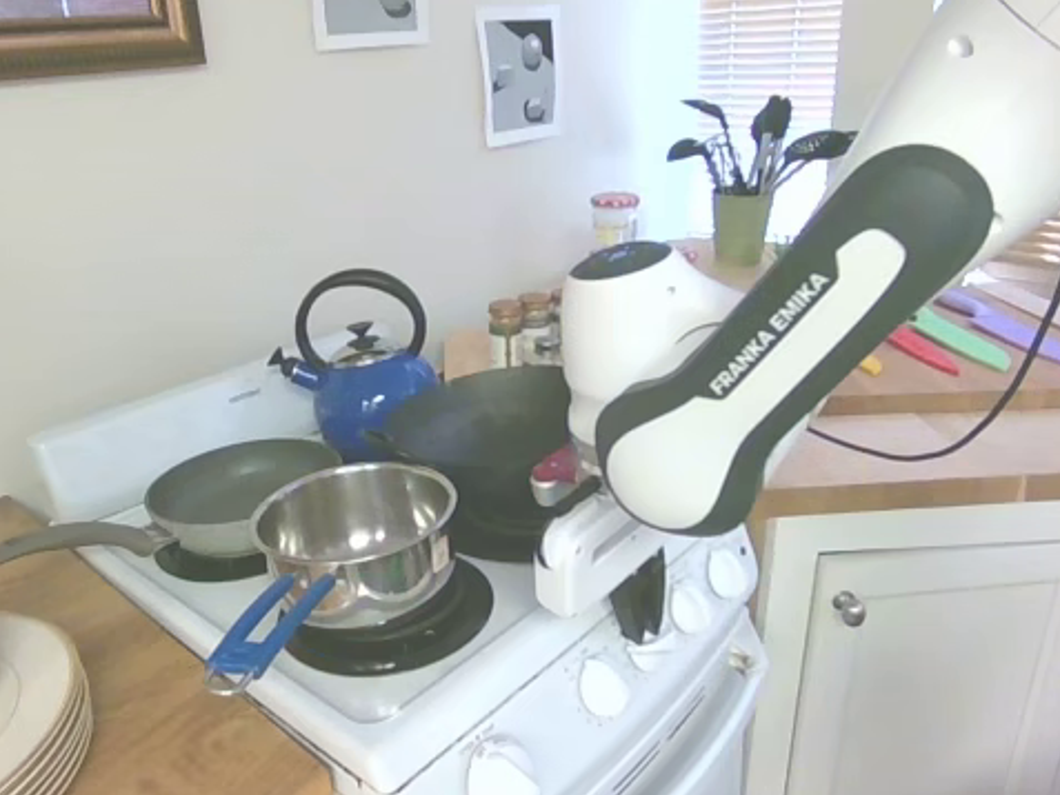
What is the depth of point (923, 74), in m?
0.380
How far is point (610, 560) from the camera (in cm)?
65.3
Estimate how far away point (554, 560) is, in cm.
62.8
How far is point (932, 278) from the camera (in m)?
0.378
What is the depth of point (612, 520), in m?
0.638
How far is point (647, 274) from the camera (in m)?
0.554
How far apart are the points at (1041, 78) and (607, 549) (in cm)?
40.1
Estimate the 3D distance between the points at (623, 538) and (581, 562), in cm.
4.9
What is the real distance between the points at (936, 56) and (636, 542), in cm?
39.7
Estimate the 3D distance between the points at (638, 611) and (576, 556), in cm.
13.4
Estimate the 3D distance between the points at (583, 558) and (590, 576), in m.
0.021
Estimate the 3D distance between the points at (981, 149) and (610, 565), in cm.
38.3
